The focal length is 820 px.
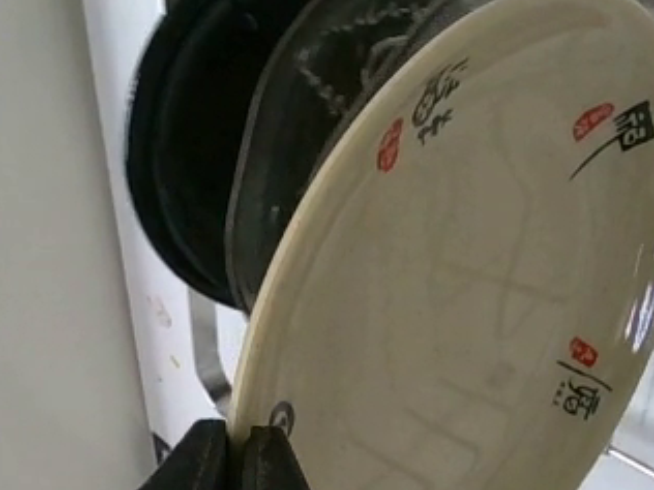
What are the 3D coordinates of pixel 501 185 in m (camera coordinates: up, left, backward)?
(0.012, -0.036, -0.172)

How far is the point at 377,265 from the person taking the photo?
15.6 centimetres

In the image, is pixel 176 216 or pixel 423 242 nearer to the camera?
pixel 423 242

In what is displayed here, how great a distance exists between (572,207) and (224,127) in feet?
0.442

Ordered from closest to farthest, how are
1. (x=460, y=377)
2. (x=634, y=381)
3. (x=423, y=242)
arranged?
1. (x=423, y=242)
2. (x=460, y=377)
3. (x=634, y=381)

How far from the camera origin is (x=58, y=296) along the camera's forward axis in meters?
0.646

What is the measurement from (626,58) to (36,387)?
59.0cm

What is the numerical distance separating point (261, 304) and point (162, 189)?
16.0 centimetres

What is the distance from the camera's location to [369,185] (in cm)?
14.4

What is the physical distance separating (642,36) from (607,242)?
0.050 meters

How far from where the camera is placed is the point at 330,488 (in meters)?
0.169

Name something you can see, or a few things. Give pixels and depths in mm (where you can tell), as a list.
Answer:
- glossy black plate (191, 114): 279 mm
- clear plate (346, 56)
- cream-tan plate (491, 304): 187 mm

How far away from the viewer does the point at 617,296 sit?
0.210m

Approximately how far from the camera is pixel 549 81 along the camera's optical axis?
0.547 feet

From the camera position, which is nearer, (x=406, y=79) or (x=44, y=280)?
(x=406, y=79)

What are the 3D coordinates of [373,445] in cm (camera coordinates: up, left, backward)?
(-4.4, -1.0, -17.5)

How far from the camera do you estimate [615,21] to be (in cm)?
16.9

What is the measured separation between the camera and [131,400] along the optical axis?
0.735 metres
